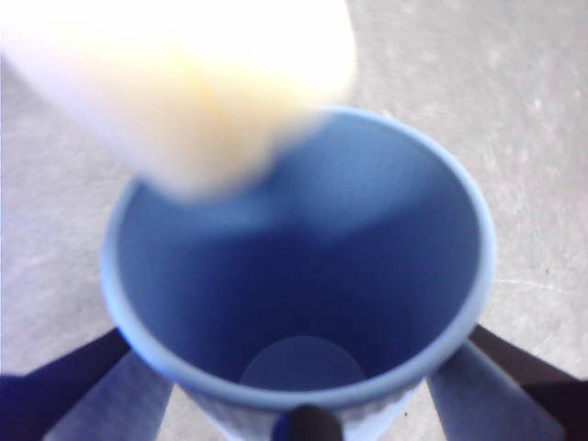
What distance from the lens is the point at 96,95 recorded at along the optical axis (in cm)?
10.1

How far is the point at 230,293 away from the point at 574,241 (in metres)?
0.507

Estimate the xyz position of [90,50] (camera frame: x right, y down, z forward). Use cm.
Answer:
(-4.8, -3.9, 9.5)

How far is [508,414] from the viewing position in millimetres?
74

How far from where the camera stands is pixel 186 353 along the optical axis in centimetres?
10.8

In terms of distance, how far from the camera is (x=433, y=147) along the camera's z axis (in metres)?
0.088

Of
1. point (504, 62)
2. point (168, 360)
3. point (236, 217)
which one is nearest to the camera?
point (168, 360)

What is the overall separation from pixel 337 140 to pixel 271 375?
0.097 meters

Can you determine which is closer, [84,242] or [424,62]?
[84,242]

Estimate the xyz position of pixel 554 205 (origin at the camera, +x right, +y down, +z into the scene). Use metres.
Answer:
(0.274, -0.015, 0.451)

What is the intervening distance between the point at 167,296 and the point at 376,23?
0.230m

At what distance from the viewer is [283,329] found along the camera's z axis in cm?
16.1

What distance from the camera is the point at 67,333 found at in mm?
186

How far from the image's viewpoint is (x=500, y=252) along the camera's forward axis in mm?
401

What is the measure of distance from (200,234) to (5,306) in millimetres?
116

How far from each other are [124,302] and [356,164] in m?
0.062

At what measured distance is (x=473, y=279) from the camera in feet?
0.252

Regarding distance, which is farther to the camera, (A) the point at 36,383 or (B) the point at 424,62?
(B) the point at 424,62

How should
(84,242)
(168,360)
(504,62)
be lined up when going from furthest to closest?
1. (504,62)
2. (84,242)
3. (168,360)

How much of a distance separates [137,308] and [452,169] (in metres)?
0.068

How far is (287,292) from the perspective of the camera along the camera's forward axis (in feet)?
0.487

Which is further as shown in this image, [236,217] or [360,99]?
[360,99]

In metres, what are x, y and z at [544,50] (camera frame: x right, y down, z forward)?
(0.227, -0.158, 0.388)
